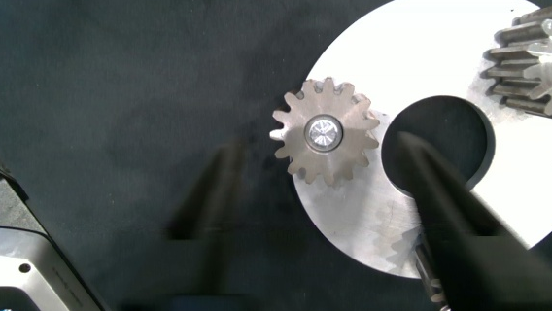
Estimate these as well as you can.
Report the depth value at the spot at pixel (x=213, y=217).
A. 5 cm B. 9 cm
B
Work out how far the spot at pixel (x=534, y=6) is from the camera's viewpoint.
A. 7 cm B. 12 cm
B
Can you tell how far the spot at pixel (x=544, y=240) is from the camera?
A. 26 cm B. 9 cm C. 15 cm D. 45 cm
C
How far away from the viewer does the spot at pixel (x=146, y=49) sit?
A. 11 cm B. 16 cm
B
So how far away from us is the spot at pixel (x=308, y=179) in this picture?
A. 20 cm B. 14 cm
B
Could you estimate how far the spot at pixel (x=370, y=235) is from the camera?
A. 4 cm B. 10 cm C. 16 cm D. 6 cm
C
